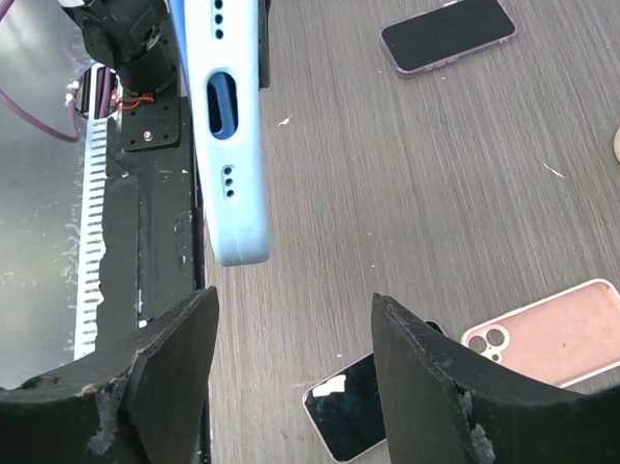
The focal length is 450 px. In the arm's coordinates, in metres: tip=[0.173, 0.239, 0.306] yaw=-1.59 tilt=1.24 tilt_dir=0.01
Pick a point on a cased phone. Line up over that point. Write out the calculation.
Cased phone: pixel (219, 21)
Where the gripper would land: (291, 302)
Gap right in the picture ~ -0.003 m
Gap up in the picture ~ 0.026 m
Picture right, in the arm's axes = (cos(yaw), sin(yaw)) = (cos(-1.59), sin(-1.59)) = (-0.019, -1.000)
Picture up, in the arm's axes = (-sin(yaw), cos(yaw)) = (1.000, -0.019)
Move = gap right * picture right + gap up * picture up = -0.003 * (-0.019, -1.000) + 0.026 * (1.000, -0.019) = (0.026, 0.003) m
Goal = tip + move = (0.173, 0.239) + (0.026, 0.003) = (0.199, 0.242) m
Length of the move = sqrt(0.026**2 + 0.003**2) = 0.026 m
Lined up before moving (within 0.02 m)? 0.026 >= 0.02, so no
